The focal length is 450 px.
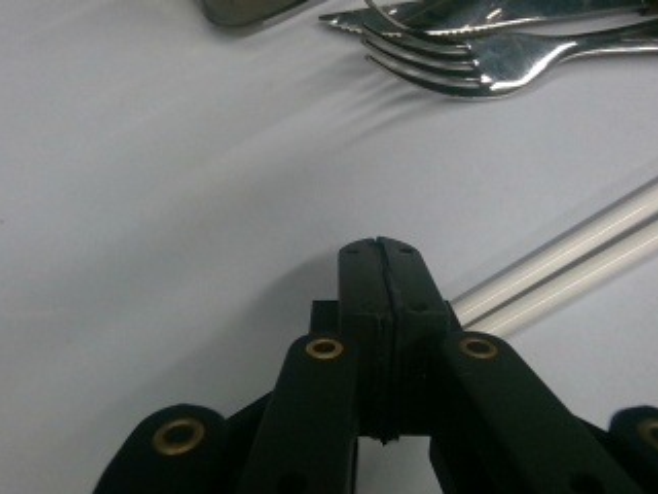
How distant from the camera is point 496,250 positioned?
0.391 ft

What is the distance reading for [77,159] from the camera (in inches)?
4.96

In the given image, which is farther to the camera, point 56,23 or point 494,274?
point 56,23

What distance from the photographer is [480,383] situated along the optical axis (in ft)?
0.204

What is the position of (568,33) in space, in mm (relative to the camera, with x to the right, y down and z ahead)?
(78, -69, 143)

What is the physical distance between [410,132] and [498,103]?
30 mm

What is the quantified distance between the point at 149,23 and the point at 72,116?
1.55 inches

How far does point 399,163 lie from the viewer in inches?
5.01

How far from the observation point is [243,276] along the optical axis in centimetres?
11.5

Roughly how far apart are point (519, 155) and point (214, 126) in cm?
8.9

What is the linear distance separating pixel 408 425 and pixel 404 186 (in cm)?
6.8

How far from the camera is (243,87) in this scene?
135 millimetres

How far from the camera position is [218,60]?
0.138 meters

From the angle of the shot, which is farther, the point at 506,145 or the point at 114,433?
the point at 506,145

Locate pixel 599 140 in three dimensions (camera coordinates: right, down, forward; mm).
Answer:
(81, -32, 131)

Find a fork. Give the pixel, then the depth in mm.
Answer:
(476, 60), 136 mm

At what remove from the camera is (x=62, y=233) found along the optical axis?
118mm
